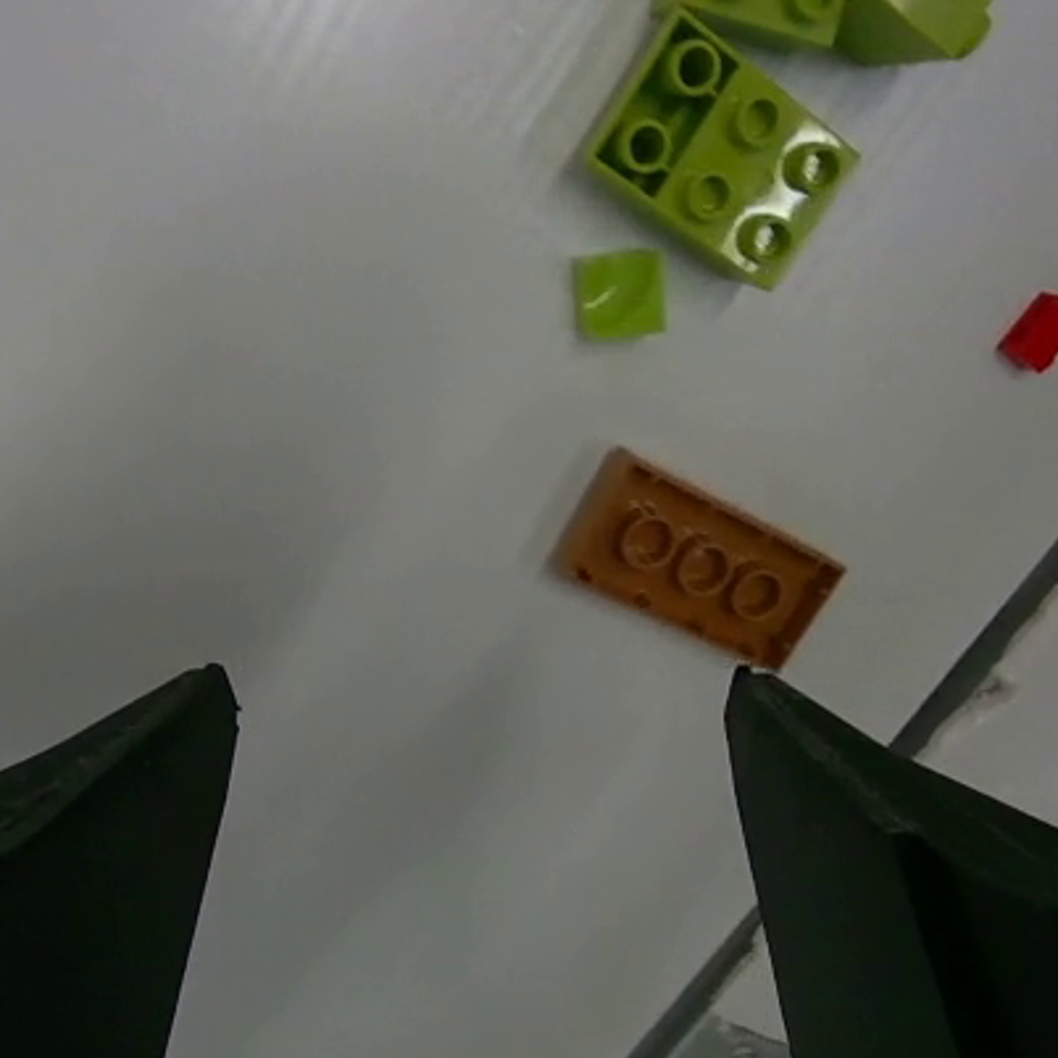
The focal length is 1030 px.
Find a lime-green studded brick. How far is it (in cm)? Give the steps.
Location: (704, 140)
Edge pixels: (626, 83), (814, 222)
Apparent size = √((814 − 626)² + (222 − 83)²) = 234 px
Physical size ≈ 4.7 cm
Distance from the camera = focal length × physical size / apparent size = 1030 × 4.7 / 234 = 20.7 cm
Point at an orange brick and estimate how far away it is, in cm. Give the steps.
Location: (656, 543)
Edge pixels: (668, 622), (728, 505)
Apparent size = √((728 − 668)² + (622 − 505)²) = 131 px
Physical size ≈ 3.1 cm
Distance from the camera = focal length × physical size / apparent size = 1030 × 3.1 / 131 = 24.4 cm
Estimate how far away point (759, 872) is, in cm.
13.3
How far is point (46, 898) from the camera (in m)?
0.091
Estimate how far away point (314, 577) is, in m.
0.233
